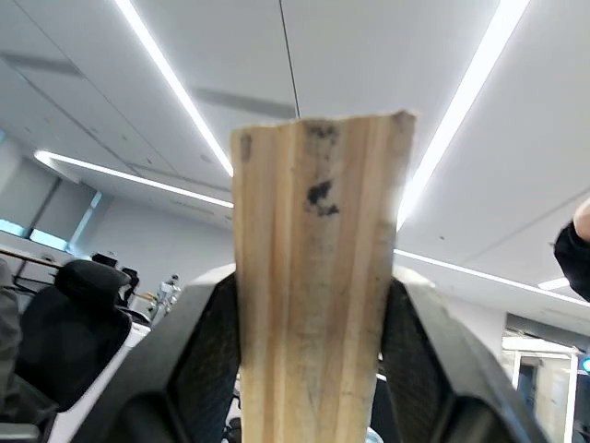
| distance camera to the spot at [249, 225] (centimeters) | 8 |
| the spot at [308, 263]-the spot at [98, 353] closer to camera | spot at [308, 263] |
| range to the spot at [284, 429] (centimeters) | 9 |
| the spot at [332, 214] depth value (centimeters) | 7 |
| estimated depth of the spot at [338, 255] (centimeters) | 7 |
